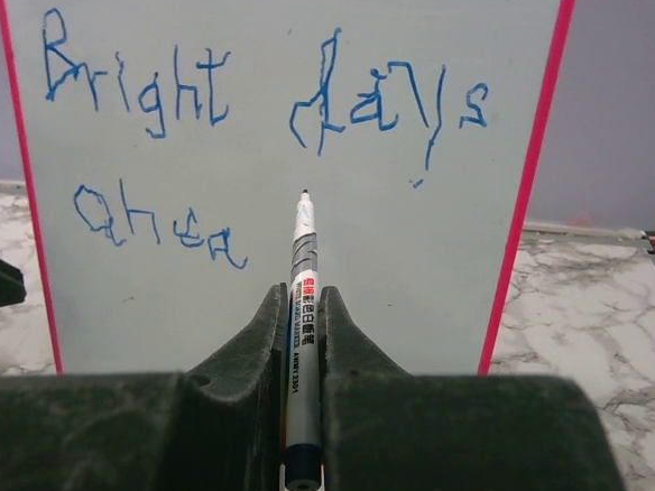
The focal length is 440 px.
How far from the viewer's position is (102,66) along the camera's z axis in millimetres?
242

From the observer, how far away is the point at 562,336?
47.8 centimetres

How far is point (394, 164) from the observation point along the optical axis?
0.220 metres

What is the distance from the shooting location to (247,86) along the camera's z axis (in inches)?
8.86

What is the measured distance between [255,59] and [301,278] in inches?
5.12

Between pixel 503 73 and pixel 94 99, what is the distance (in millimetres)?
219

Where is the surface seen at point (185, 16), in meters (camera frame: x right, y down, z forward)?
(-0.072, -0.117, 0.221)

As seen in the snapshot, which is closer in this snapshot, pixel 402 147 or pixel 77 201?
pixel 402 147

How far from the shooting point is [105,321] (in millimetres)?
302

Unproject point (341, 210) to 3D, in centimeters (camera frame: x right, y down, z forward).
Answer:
(0.7, -1.9, 23.4)

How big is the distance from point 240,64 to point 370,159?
0.082 meters

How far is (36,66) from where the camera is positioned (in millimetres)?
252

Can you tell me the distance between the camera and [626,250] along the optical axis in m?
0.570

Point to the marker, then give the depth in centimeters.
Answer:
[302,231], 17.4 centimeters

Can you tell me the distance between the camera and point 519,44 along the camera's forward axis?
0.189m

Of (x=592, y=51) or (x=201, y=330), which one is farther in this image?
(x=592, y=51)

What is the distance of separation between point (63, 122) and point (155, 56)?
0.076 m

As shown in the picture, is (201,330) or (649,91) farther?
(649,91)
